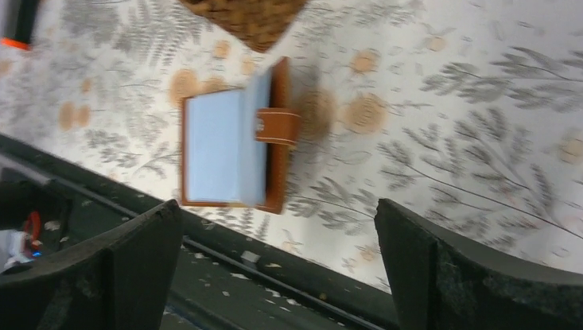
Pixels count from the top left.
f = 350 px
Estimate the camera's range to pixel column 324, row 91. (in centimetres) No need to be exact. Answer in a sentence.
The camera sees pixel column 324, row 91 at a depth of 26 centimetres.
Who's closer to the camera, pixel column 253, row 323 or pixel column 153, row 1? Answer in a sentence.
Of pixel column 253, row 323 and pixel column 153, row 1, the lower depth value goes to pixel column 253, row 323.
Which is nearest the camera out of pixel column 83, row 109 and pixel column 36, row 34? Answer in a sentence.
When pixel column 83, row 109 and pixel column 36, row 34 are compared by distance to the camera, the closer is pixel column 83, row 109.
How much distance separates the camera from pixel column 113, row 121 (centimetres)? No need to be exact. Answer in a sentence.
The photo places pixel column 113, row 121 at a depth of 39 centimetres.
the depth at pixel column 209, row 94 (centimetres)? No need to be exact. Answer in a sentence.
The distance between the lens and pixel column 209, row 94 is 31 centimetres.
